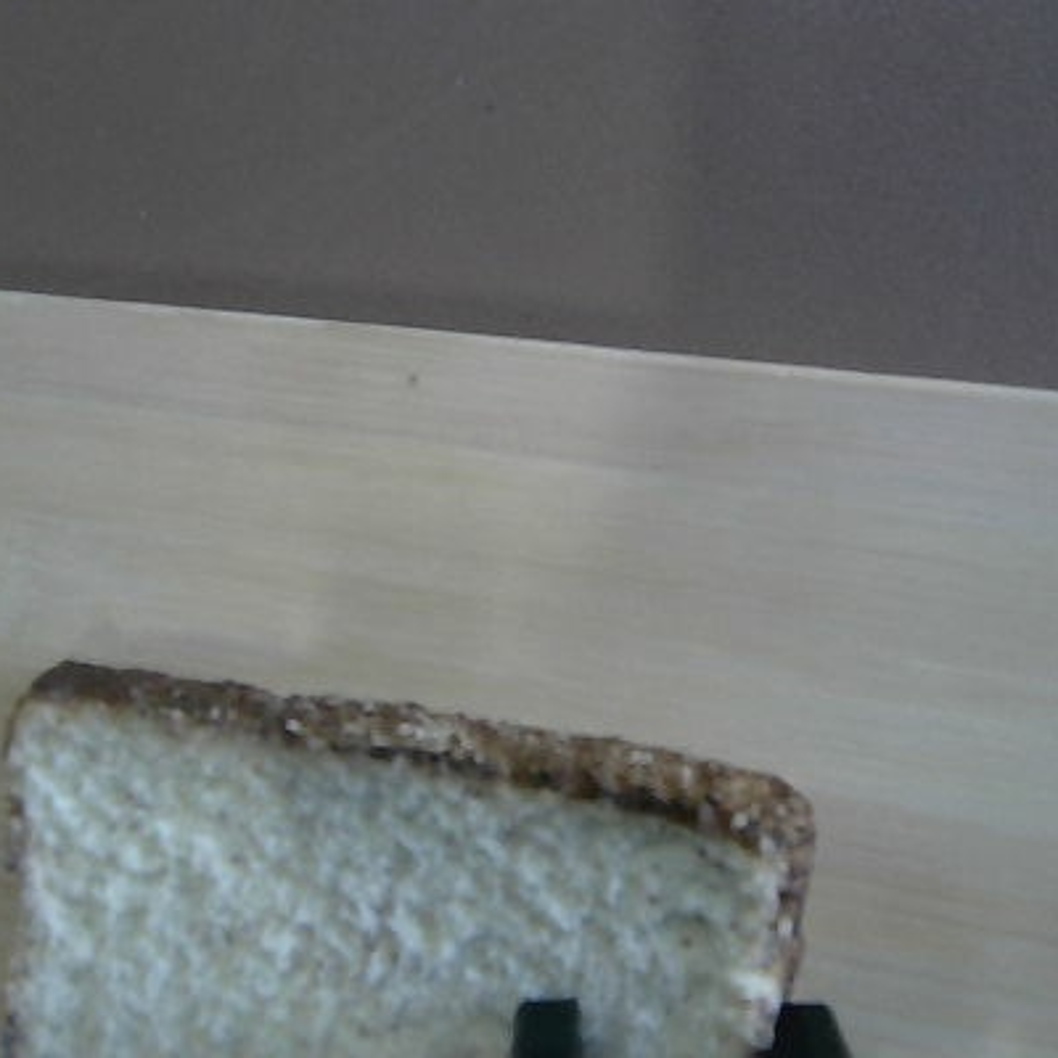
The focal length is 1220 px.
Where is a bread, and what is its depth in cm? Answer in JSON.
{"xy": [263, 874], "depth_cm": 15.5}
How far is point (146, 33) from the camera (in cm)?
20.5
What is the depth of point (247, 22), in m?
0.201
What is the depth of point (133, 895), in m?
0.159
